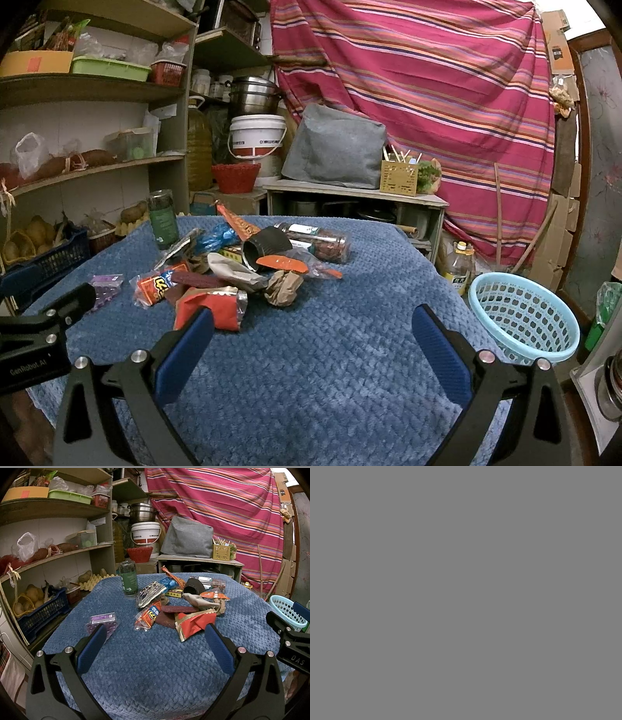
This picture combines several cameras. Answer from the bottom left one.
Pick the farther one: the red foil wrapper at (x=194, y=623) or the surface at (x=118, y=505).
A. the surface at (x=118, y=505)
B. the red foil wrapper at (x=194, y=623)
A. the surface at (x=118, y=505)
Depth of the surface at (x=170, y=490) from the viewer?
A. 73.5 in
B. 20.8 in
C. 39.1 in
C. 39.1 in
how far away is the surface at (x=101, y=662) from the camera in this shot
A. 3.5 in
B. 7.3 in
B. 7.3 in
I need the actual distance from the surface at (x=206, y=498) to the red foil wrapper at (x=194, y=623), not the on-screen one.
A. 38.9 in
B. 78.6 in
C. 55.3 in
C. 55.3 in
Find the distance between the green jar at (x=128, y=581) and the camera.
A. 15.8 in
B. 34.8 in
A. 15.8 in
The blue quilted table cover at (x=155, y=672) — depth?
A. 4.0 in
B. 2.3 in
C. 6.8 in
C. 6.8 in
How far away does the surface at (x=153, y=536) sit from the point where this was shot?
A. 43.0 in
B. 296.7 in
C. 155.9 in
D. 81.9 in
A. 43.0 in
Estimate, in the real 3D scene, the distance from the green jar at (x=128, y=581) to the blue quilted table cover at (x=155, y=672).
A. 11.8 in
B. 18.6 in
C. 29.2 in
A. 11.8 in
